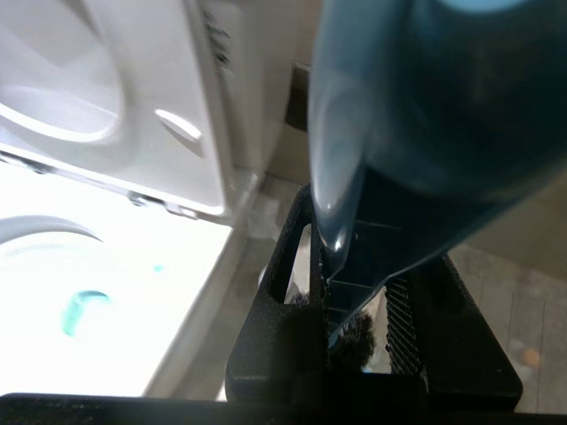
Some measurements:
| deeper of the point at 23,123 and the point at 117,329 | the point at 117,329 |
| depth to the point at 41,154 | 0.50 metres |
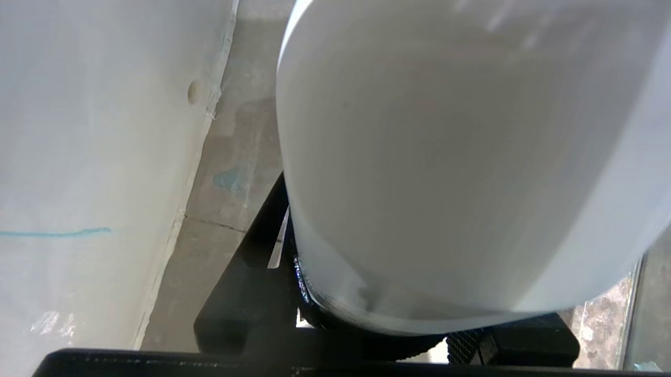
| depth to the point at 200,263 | 0.30 metres |
